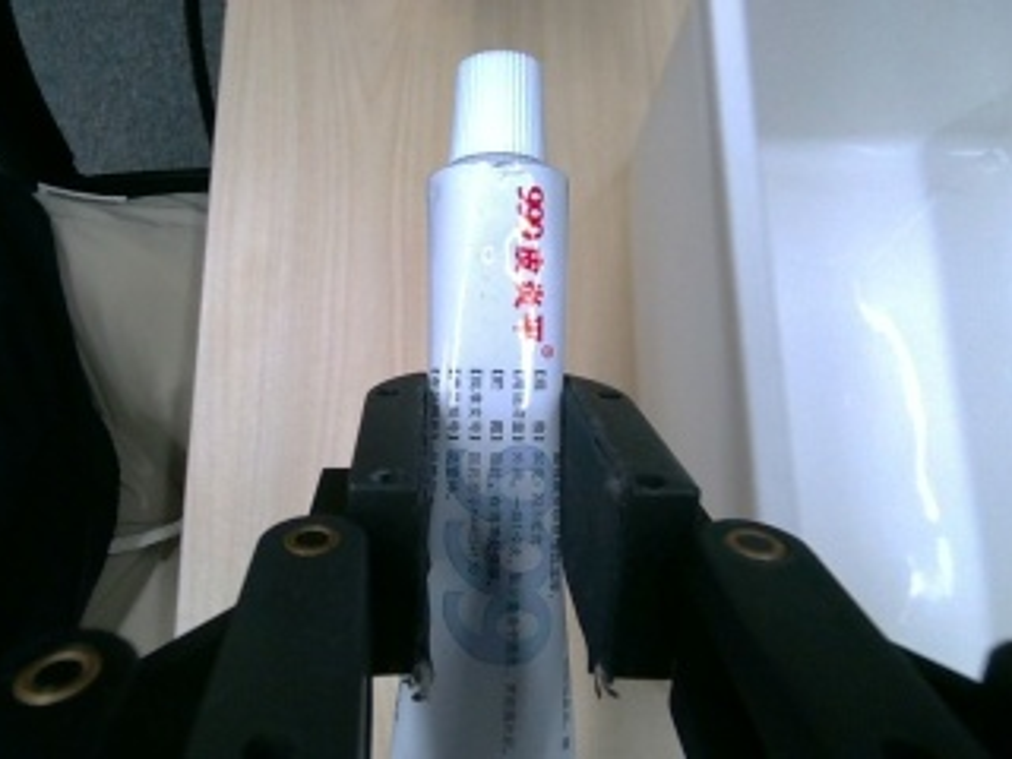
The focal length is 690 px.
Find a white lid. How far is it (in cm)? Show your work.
Position in the image: (494, 124)
Endpoints: (456, 105), (539, 105)
Apparent size = 539 − 456 = 83 px
Actual size ≈ 1.4 cm
Depth = focal length × actual size / apparent size = 690 × 1.4 / 83 = 11.6 cm
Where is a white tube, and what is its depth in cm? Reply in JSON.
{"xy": [491, 709], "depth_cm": 9.3}
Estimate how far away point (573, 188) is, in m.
0.289
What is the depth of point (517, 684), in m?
0.094
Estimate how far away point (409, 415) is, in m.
0.092
